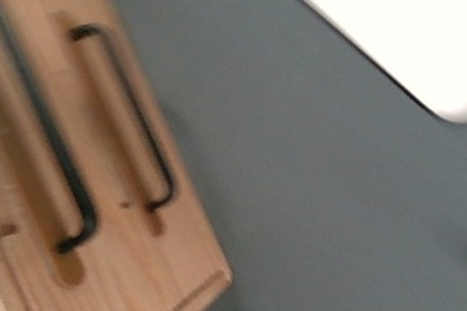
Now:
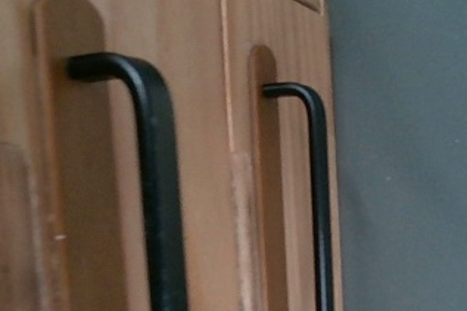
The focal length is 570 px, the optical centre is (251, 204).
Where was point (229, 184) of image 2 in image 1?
[67, 86]
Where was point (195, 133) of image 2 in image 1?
[33, 52]
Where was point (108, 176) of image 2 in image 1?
out of view
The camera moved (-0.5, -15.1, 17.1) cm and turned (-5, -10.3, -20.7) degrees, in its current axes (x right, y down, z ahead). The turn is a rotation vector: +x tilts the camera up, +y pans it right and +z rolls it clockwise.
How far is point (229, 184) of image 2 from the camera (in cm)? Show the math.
Match in image 1: (67, 86)
Lens distortion: small
Corrected for the turn = (67, 86) rotated by (5, 10.3, 20.7) degrees = (231, -1)
Parallax in y = -1 − 184 = -185 px
Pixels from centre = -1 − 204 = -205 px
Depth = (focal length × move down − pixels from centre × move ahead) ÷ parallax = (570 × (-15.1) − (-205) × 17.1) ÷ (-185) = (-8607 − (-3505.5)) ÷ (-185) = -5101.5 ÷ (-185) = 27.6 cm
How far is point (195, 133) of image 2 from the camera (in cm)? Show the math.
Match in image 1: (33, 52)
Lens distortion: small
Corrected for the turn = (33, 52) rotated by (5, 10.3, 20.7) degrees = (212, -43)
Parallax in y = -43 − 133 = -176 px
Pixels from centre = -43 − 204 = -247 px
Depth = (focal length × move down − pixels from centre × move ahead) ÷ parallax = (570 × (-15.1) − (-247) × 17.1) ÷ (-176) = (-8607 − (-4223.7)) ÷ (-176) = -4383.3 ÷ (-176) = 24.9 cm
